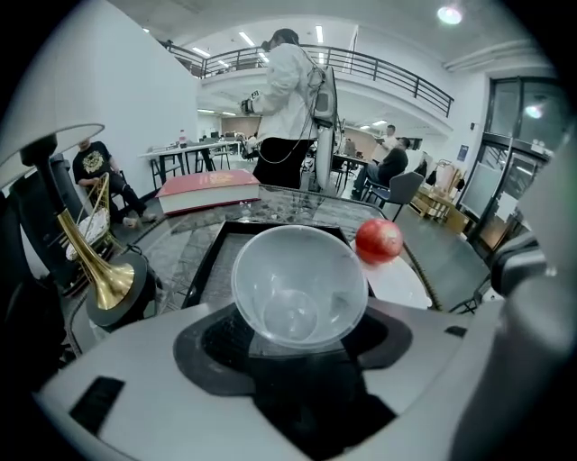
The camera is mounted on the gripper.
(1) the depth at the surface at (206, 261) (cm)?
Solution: The surface at (206, 261) has a depth from the camera of 16.3 centimeters.
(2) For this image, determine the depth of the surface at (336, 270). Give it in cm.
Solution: From where the picture was taken, the surface at (336, 270) is about 10.1 centimeters away.
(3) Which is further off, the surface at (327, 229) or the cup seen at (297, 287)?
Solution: Comparing the cup seen at (297, 287) and the surface at (327, 229), the more distant object is the surface at (327, 229).
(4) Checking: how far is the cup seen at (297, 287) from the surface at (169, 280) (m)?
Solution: Measured point to point, the cup seen at (297, 287) and the surface at (169, 280) are 0.201 meters apart.
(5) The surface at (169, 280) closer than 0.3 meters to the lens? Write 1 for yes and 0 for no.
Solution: 1
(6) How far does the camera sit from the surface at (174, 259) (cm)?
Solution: The camera is separated from the surface at (174, 259) by 19.3 centimeters.
